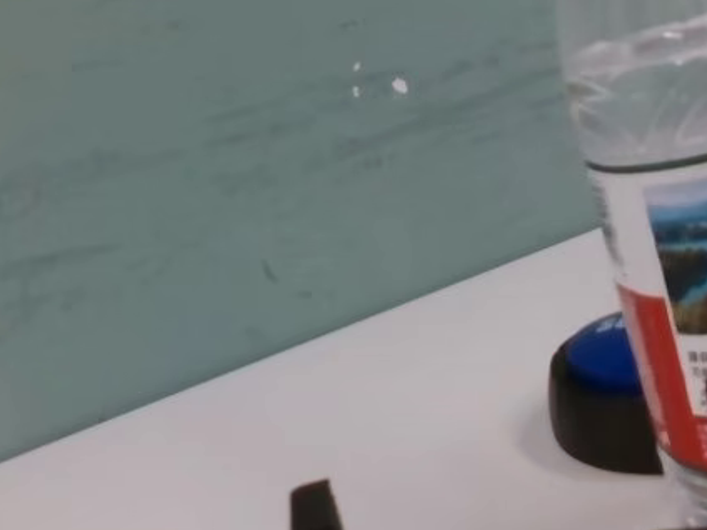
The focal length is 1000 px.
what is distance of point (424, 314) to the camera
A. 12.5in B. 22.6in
B
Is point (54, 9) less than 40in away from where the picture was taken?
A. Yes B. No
A
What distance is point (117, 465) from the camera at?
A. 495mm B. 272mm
A
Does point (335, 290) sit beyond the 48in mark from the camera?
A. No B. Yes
A
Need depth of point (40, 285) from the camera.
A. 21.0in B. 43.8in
A
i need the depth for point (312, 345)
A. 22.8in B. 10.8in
A
